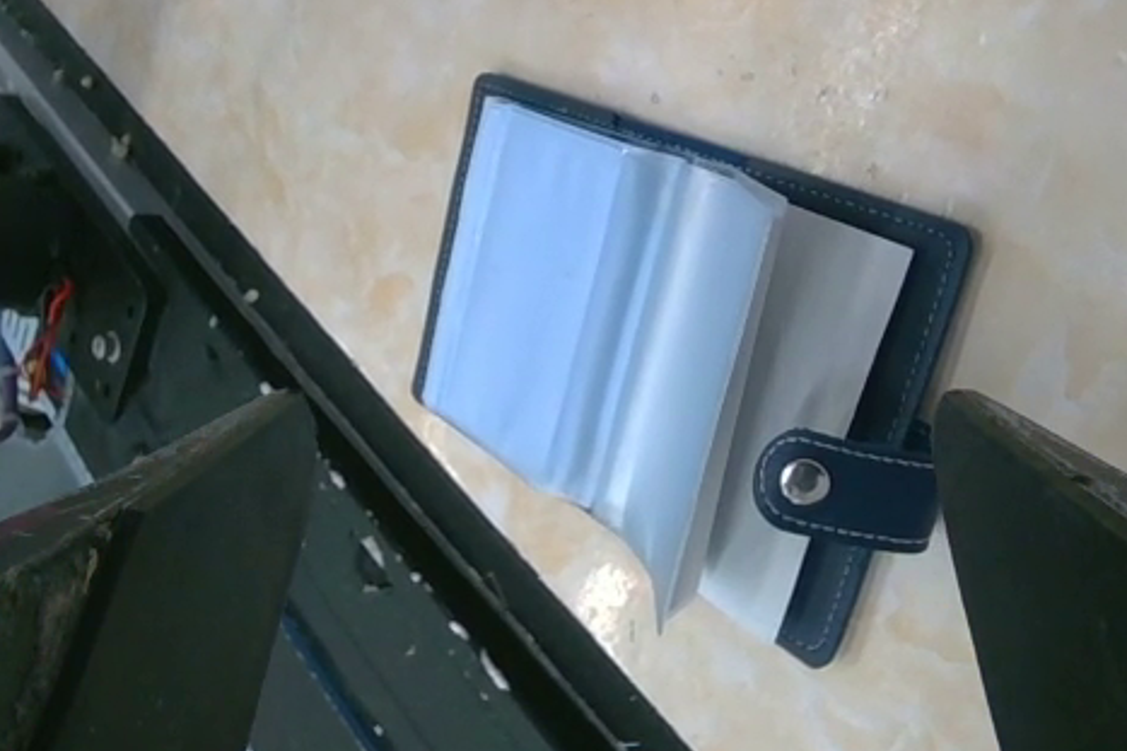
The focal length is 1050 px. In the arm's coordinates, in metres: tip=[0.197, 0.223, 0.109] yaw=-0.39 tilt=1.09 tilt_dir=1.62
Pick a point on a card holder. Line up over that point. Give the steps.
Card holder: at (843, 488)
Going straight down, the gripper lands at: (899, 388)
Offset right in the picture ≈ -0.003 m
Offset up in the picture ≈ -0.020 m
Picture right, in the arm's axes = (cos(yaw), sin(yaw)) = (cos(-0.39), sin(-0.39)) = (0.925, -0.380)
Picture up, in the arm's axes = (-sin(yaw), cos(yaw)) = (0.380, 0.925)
Move = offset right × picture right + offset up × picture up = -0.003 × (0.925, -0.380) + (-0.020) × (0.380, 0.925) = (-0.010, -0.017) m
New position = tip + move = (0.197, 0.223) + (-0.010, -0.017) = (0.187, 0.206) m
Distance to move = √((-0.010)² + (-0.017)²) = 0.01972 m
Lined up before moving (within 0.02 m)? 0.01972 < 0.02, so yes
